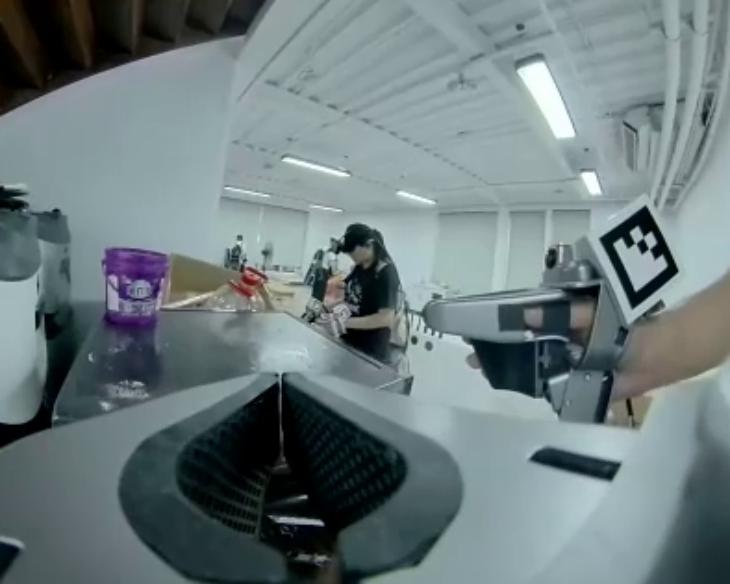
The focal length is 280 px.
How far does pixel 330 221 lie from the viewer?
555.1cm

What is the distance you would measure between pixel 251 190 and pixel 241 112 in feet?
6.617

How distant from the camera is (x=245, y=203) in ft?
15.888

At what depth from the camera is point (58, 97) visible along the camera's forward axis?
2.143 ft

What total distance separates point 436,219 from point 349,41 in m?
4.374

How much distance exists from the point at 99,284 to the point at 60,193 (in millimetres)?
565

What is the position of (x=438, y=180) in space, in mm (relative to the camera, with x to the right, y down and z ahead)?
(1375, -1920, 4870)

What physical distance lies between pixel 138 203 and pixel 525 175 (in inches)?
196.86

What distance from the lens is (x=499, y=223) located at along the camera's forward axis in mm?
5341

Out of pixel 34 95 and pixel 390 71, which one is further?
pixel 390 71

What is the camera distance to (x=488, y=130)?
2903 millimetres

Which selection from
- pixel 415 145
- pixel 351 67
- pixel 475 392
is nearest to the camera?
pixel 351 67

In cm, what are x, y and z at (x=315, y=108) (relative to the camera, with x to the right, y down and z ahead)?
(-43.3, -194.9, 256.3)

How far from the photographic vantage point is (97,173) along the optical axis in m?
0.949

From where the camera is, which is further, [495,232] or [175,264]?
[495,232]

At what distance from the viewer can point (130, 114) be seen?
3.225 feet

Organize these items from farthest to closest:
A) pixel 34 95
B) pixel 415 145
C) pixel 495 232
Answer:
pixel 495 232, pixel 415 145, pixel 34 95

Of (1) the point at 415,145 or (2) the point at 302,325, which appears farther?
(1) the point at 415,145

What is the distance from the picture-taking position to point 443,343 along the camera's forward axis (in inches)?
125.97

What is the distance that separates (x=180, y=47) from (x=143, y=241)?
127.1 cm

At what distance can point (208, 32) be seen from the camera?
3.626 feet

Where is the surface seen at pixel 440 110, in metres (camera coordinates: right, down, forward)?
(0.875, -1.810, 2.593)

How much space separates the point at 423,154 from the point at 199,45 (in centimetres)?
325.2
